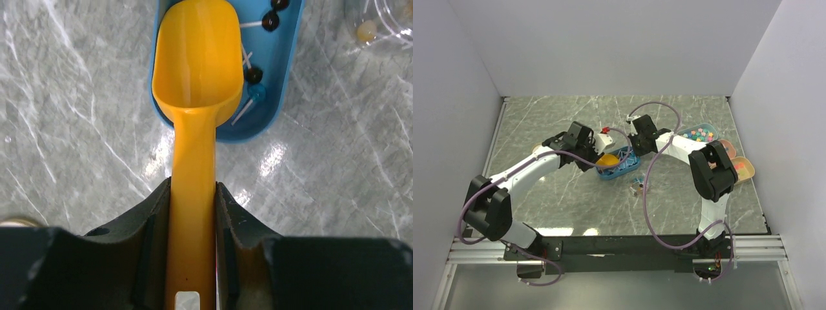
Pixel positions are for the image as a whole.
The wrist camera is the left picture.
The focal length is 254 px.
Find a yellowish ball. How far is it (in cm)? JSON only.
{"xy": [367, 29], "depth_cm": 20.3}
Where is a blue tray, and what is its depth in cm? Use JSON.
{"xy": [276, 71], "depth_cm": 20.6}
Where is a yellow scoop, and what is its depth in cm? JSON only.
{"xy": [197, 58], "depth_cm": 16.3}
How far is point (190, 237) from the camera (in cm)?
11.5
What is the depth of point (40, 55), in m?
0.24
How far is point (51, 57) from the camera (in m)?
0.24
